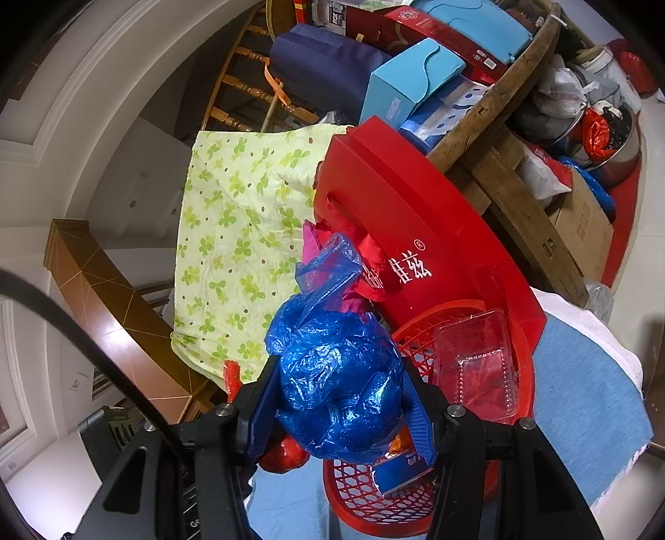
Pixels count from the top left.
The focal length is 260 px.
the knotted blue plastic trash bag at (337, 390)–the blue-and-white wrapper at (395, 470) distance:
16 centimeters.
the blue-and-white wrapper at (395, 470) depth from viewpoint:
19 centimeters.
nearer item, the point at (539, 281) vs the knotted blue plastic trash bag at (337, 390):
The knotted blue plastic trash bag at (337, 390).
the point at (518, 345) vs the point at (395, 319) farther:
The point at (395, 319).
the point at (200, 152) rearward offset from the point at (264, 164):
30 centimeters.
